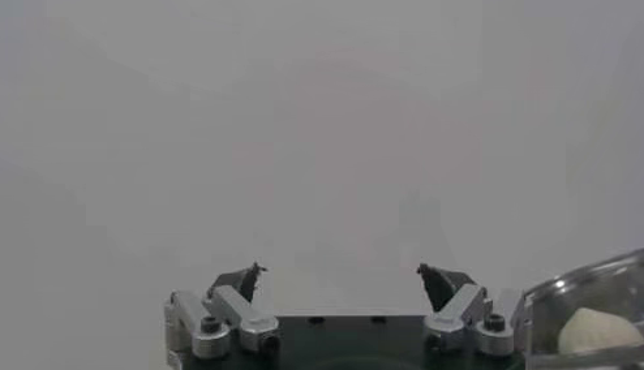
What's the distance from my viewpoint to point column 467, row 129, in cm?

approximately 57.1 centimeters

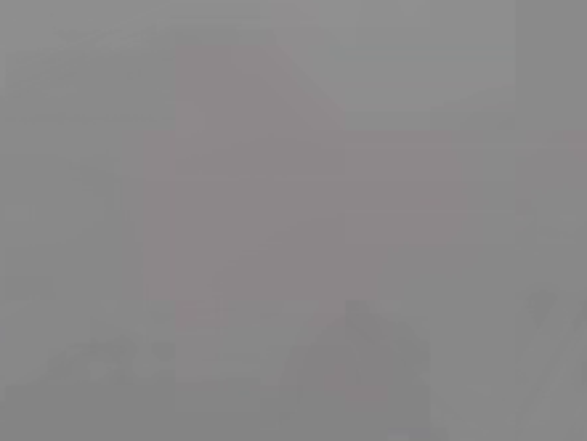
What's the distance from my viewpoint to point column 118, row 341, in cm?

approximately 53.8 centimeters

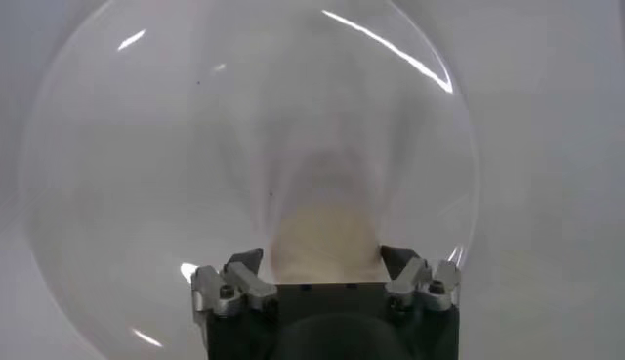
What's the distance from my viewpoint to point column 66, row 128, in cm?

approximately 21.6 centimeters

